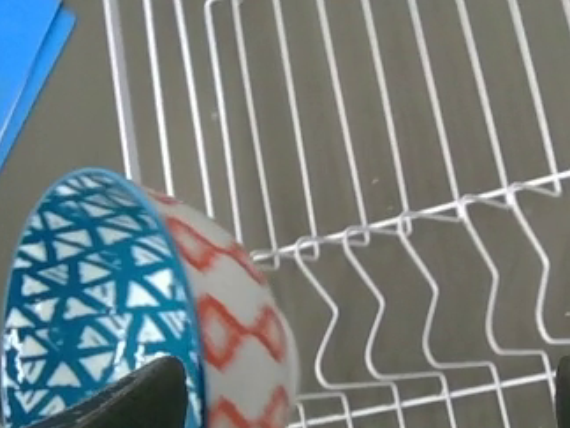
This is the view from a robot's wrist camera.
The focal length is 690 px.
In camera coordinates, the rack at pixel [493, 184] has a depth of 41.7cm.
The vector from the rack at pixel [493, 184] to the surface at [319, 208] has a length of 11.4cm.
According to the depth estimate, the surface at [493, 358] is 39.4cm from the camera.
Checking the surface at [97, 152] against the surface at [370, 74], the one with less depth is the surface at [370, 74].
